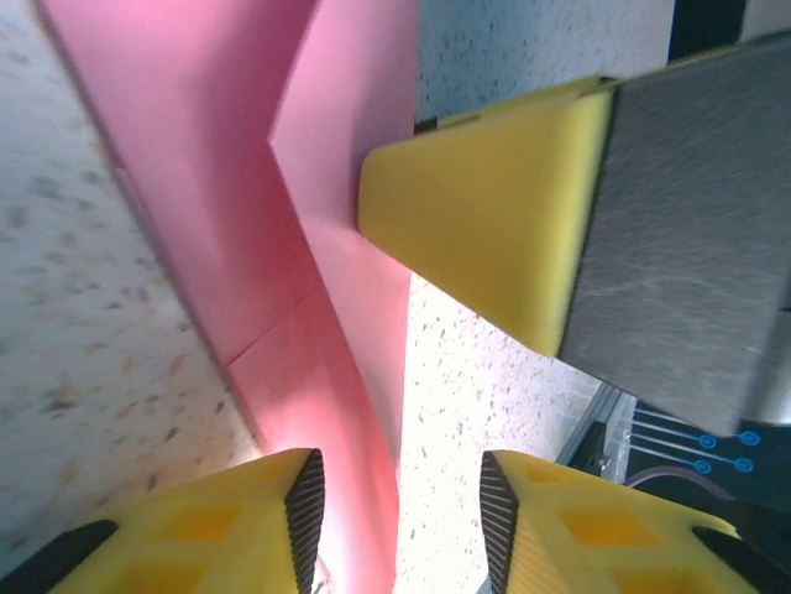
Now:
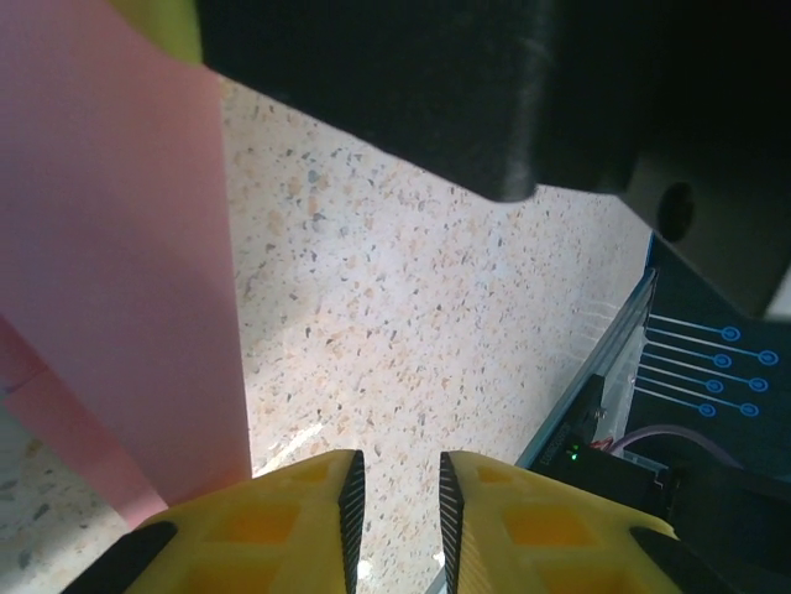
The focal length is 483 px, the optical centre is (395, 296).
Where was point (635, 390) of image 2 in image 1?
[631, 448]
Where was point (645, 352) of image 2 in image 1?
[638, 408]
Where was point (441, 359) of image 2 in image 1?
[477, 369]
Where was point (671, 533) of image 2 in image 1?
on the gripper
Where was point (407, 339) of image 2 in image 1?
[452, 341]
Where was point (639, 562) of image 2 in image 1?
on the gripper
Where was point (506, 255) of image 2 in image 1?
hidden
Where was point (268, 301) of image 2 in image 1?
hidden
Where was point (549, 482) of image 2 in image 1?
on the gripper
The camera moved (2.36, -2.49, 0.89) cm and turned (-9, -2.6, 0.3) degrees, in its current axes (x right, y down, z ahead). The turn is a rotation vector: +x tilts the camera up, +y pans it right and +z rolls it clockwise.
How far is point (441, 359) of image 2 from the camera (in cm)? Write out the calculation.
In image 1: (477, 369)
Lens distortion: small
Corrected for the turn = (477, 369) rotated by (9, 2.6, -0.3) degrees = (499, 292)
Shift in y = 292 − 359 = -67 px
Pixels from centre = 292 − 296 = -4 px
Depth = (focal length × move down − pixels from centre × move ahead) / shift = (483 × (-2.49) − (-4) × 0.89) / (-67) = (-1202.67 − (-3.56)) / (-67) = -1199.11 / (-67) = 17.9 cm
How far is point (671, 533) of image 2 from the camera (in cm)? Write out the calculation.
In image 1: it moves with the camera, so can't triangulate
Estimated depth ≈ 6.0 cm
